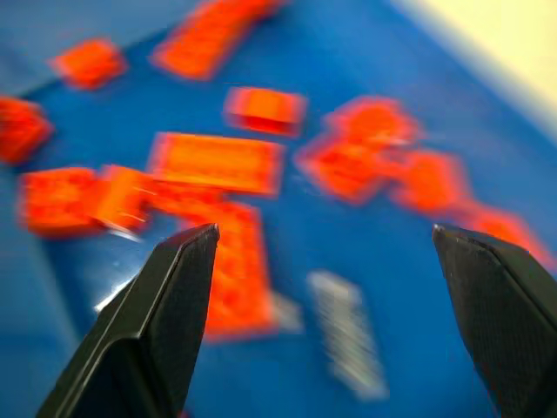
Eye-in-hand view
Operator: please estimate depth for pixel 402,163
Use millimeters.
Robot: Maybe 187 millimetres.
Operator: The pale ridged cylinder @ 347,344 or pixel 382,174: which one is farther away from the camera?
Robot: I'd go with pixel 382,174.
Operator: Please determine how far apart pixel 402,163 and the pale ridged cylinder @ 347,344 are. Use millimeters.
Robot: About 100 millimetres apart.
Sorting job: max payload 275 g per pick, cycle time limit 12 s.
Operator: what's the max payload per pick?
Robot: 275 g
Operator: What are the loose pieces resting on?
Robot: They're resting on a blue surface.
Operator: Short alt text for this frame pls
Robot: Blurry view of scattered toy-like bricks between gripper fingers
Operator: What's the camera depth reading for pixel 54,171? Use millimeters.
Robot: Pixel 54,171 sits about 174 millimetres away.
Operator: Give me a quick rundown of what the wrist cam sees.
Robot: Several bright orange-red blocks are scattered and clustered on a blue surface, along with a grey ridged piece. Two dark gripper fingers come in from the lower left and right. The image is quite blurry, and there's a pale yellow area in the top right corner.
